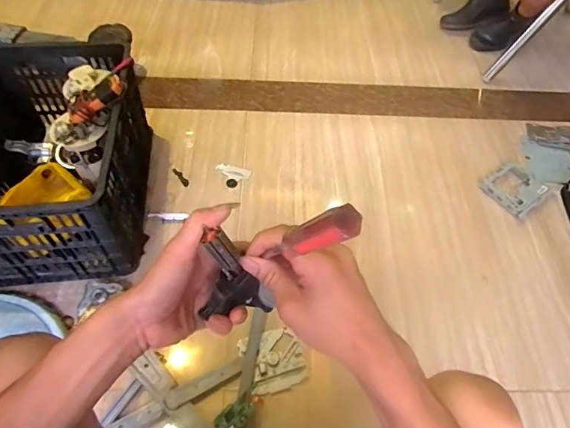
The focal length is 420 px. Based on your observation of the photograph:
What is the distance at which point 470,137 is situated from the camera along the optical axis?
4.106ft

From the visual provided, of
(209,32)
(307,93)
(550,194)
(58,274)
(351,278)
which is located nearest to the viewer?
(351,278)

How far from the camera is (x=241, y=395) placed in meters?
0.801

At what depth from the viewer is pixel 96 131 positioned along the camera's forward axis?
90.0 centimetres

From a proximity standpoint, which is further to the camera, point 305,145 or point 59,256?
point 305,145

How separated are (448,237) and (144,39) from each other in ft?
3.927

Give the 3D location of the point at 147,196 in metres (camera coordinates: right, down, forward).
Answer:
(-0.347, -0.048, 1.081)

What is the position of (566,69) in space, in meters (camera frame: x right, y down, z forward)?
(1.021, -0.525, 1.488)

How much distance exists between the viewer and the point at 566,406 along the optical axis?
0.829 metres

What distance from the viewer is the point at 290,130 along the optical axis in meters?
1.244

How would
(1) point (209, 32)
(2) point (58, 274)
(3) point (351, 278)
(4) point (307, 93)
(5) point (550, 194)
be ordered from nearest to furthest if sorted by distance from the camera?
(3) point (351, 278) < (2) point (58, 274) < (5) point (550, 194) < (4) point (307, 93) < (1) point (209, 32)

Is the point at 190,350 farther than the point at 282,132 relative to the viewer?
No

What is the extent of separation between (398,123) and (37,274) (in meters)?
1.028

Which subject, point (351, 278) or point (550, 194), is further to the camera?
point (550, 194)

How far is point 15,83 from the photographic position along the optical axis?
106.2 cm

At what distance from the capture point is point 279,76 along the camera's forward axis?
139.4 centimetres

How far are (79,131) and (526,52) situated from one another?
61.56 inches

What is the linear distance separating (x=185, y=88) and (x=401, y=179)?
2.442 feet

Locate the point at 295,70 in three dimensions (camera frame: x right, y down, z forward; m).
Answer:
(0.037, -0.488, 1.414)

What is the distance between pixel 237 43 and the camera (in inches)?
58.75

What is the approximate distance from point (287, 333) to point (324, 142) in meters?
0.573

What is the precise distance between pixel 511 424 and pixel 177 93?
4.078ft

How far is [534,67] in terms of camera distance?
4.961ft
